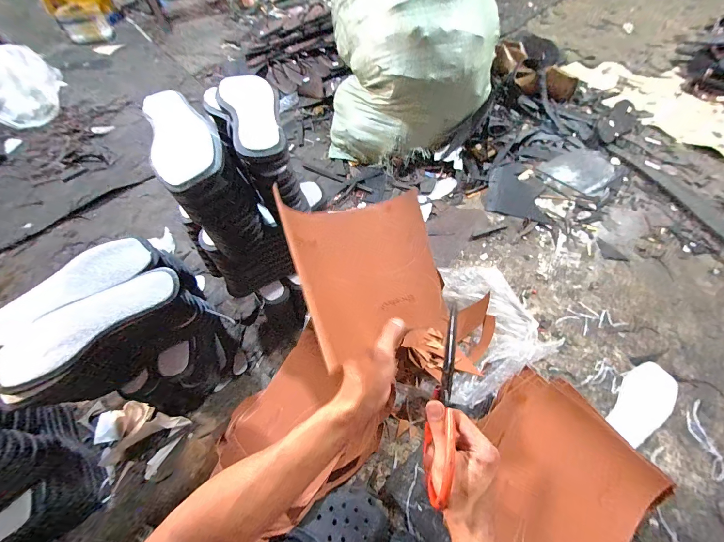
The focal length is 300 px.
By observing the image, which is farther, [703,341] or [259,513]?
[703,341]

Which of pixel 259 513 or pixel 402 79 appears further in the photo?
pixel 402 79

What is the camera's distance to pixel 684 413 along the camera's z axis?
1.873 ft

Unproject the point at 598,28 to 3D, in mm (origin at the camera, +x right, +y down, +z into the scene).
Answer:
(1052, -1078, 1351)

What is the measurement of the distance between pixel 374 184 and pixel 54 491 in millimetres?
977

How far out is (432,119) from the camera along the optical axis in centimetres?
90.2

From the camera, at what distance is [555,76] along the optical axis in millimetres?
1058

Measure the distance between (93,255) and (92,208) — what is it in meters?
0.667

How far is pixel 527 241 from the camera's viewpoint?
788 millimetres

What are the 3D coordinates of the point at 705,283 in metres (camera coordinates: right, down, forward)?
(0.791, 0.030, 0.700)

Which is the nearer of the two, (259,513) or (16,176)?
(259,513)

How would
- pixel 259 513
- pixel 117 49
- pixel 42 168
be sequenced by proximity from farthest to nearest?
pixel 117 49 > pixel 42 168 > pixel 259 513

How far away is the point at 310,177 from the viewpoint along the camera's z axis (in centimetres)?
101.5

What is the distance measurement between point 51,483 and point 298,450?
1.656 feet

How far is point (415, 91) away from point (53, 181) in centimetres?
125.2

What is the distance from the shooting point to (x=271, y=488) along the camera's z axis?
0.312 meters

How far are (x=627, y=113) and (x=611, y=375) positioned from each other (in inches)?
35.24

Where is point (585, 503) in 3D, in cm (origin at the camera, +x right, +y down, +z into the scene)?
(31.5, 32.8, 42.9)

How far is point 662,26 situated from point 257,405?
86.81 inches

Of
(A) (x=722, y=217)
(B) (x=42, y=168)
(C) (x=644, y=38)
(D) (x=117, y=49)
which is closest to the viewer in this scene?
(A) (x=722, y=217)

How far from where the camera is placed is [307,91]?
123.6cm

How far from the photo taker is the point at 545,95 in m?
1.061

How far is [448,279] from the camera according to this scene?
69.0 cm
